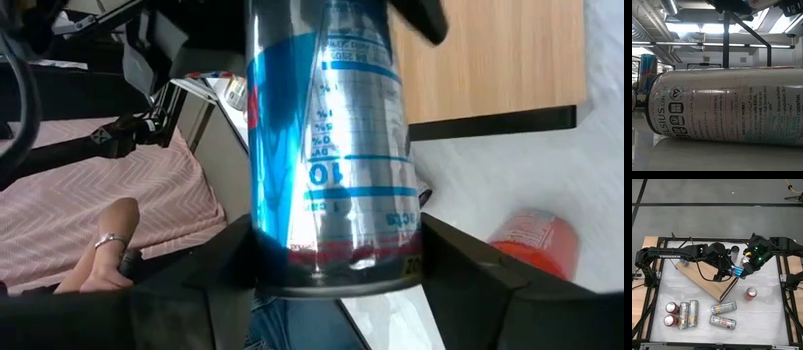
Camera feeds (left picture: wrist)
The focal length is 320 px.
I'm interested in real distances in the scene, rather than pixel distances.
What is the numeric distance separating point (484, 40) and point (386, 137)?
0.256 meters

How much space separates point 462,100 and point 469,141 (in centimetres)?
6.5

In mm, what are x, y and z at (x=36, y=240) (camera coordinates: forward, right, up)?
(1889, -1664, -402)

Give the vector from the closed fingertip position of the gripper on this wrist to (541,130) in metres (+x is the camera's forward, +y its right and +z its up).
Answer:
(0.044, 0.104, 0.040)

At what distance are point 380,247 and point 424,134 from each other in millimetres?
135

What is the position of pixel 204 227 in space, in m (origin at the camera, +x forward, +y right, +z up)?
(2.650, -0.892, -0.450)

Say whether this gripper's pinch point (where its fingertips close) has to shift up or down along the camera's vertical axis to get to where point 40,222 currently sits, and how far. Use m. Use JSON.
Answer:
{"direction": "down", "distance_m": 0.278}

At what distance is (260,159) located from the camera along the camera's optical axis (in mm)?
87

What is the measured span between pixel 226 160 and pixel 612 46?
2.543 meters

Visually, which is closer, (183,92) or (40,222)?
(183,92)

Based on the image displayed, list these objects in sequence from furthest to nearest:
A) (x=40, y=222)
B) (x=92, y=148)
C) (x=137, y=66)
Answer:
(x=40, y=222) → (x=92, y=148) → (x=137, y=66)

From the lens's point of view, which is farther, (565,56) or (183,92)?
(183,92)

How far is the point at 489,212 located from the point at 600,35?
7.23 inches

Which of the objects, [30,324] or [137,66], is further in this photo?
[137,66]

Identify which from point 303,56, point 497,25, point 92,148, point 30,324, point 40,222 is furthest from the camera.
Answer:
point 40,222

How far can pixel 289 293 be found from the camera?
80 millimetres

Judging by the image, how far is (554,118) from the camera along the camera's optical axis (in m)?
0.148

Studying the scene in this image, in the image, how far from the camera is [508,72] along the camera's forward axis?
26.7 centimetres

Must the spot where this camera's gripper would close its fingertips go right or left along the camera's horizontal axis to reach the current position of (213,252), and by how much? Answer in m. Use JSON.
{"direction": "left", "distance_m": 0.033}

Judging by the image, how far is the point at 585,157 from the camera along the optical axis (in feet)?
0.910

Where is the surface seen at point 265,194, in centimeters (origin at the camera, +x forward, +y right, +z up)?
(8.6, -1.2, -0.5)

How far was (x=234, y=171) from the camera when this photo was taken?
2.562 meters

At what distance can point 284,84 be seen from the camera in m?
0.085

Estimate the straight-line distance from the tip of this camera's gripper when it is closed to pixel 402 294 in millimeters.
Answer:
384

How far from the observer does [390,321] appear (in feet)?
1.532

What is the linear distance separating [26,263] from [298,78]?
245.3 cm

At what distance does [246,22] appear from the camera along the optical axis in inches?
3.80
